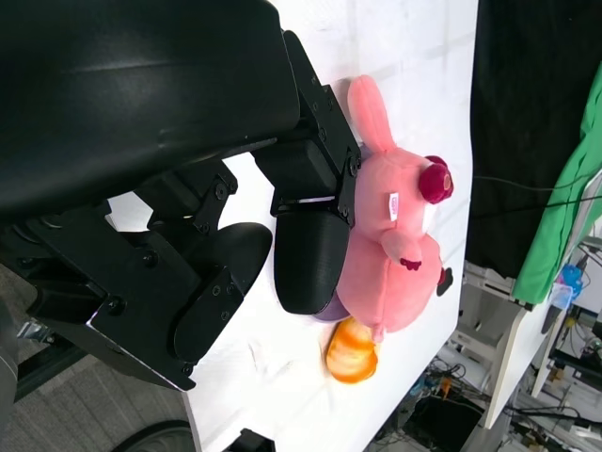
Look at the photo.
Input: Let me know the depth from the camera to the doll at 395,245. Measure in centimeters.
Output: 32.1 centimeters.
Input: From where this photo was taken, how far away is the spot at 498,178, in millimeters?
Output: 891 millimeters.
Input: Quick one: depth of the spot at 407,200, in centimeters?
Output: 32.8 centimeters.
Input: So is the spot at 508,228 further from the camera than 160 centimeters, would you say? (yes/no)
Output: No.
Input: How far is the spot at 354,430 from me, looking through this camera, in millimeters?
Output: 619 millimeters.
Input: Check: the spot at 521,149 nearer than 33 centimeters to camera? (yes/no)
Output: No.
